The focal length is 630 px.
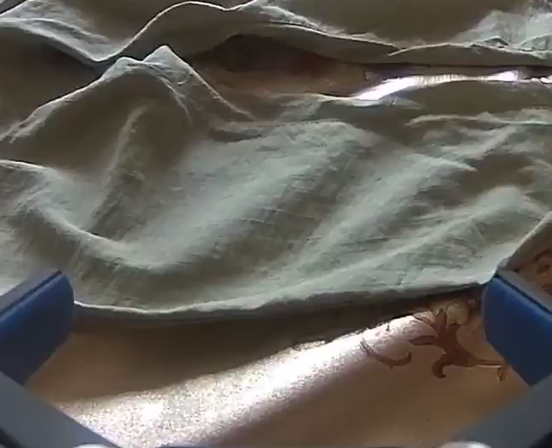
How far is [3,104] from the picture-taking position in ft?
1.17

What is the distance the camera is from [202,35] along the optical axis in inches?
15.31

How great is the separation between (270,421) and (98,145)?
0.592ft

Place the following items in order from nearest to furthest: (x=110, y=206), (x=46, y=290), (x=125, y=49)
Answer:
(x=46, y=290) → (x=110, y=206) → (x=125, y=49)

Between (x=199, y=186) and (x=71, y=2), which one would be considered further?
(x=71, y=2)

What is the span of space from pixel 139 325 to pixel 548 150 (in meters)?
0.22

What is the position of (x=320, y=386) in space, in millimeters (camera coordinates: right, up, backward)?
(16, -60, -226)

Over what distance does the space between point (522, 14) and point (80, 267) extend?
366 mm

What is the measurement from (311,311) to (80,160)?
0.512 ft

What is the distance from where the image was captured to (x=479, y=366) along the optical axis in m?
0.23

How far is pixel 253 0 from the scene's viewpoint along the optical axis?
393mm

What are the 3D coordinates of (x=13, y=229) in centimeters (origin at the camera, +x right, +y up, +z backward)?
(-12.8, -0.5, -29.2)

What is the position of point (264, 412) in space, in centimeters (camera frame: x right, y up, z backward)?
(-0.4, -6.8, -22.2)

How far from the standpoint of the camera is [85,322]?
253mm

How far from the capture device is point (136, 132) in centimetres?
32.1

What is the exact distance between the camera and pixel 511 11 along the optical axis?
442 millimetres

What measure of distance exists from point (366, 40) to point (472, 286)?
0.21m

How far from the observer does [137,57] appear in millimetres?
389

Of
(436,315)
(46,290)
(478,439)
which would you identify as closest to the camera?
(478,439)

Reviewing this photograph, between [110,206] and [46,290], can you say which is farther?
[110,206]

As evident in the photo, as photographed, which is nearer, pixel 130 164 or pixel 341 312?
pixel 341 312

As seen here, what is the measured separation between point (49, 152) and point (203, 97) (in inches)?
3.66

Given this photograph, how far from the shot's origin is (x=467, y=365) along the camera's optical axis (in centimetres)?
23.1
